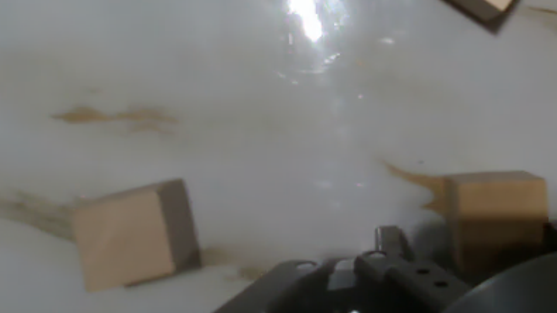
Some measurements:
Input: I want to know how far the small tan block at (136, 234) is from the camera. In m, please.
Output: ~0.211 m.
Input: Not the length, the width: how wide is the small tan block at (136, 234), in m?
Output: ~0.039 m.
